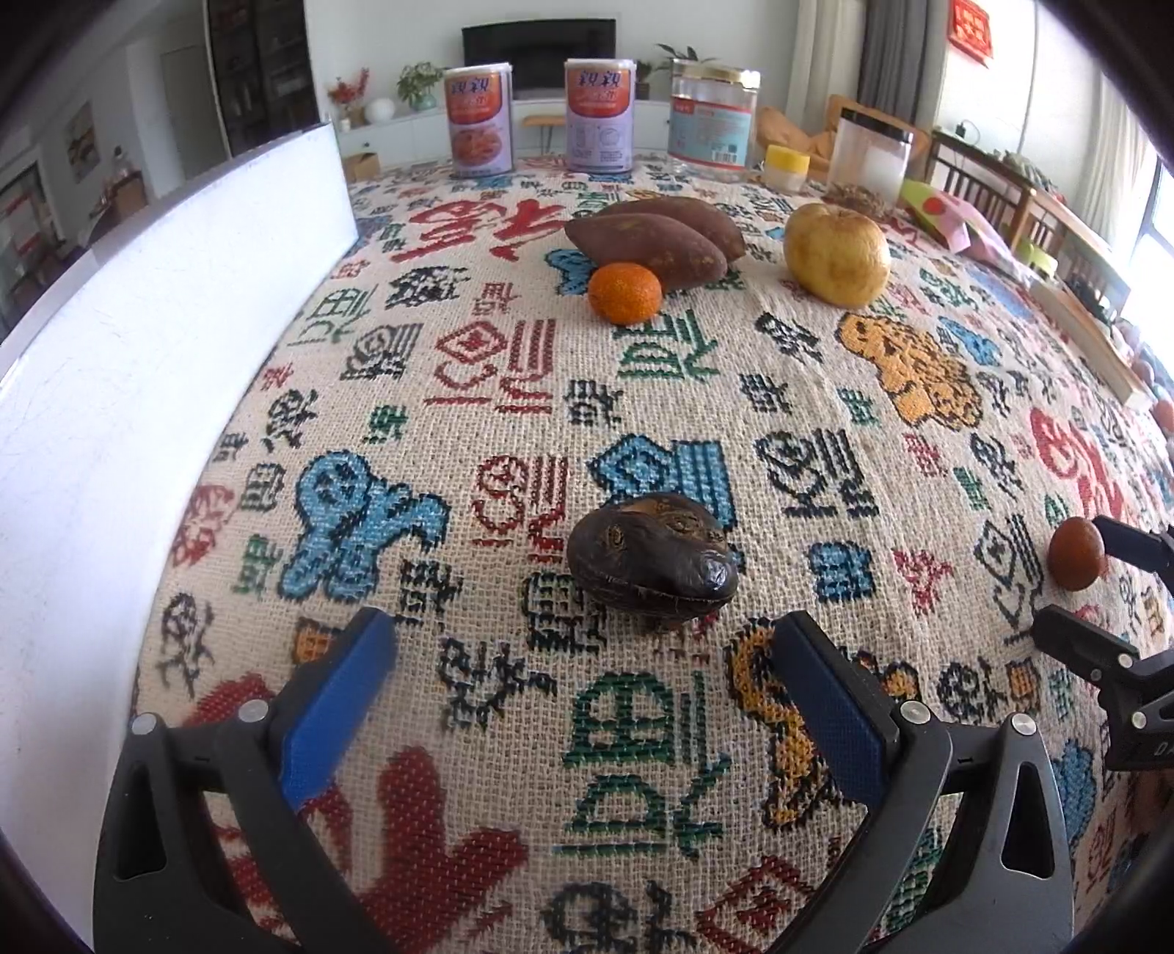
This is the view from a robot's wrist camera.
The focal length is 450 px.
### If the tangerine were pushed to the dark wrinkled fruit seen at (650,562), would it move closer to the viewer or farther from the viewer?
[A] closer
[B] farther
[A]

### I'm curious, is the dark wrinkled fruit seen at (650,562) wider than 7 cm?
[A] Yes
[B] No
[B]

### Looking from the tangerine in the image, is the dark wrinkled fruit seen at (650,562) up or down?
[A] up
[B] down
[B]

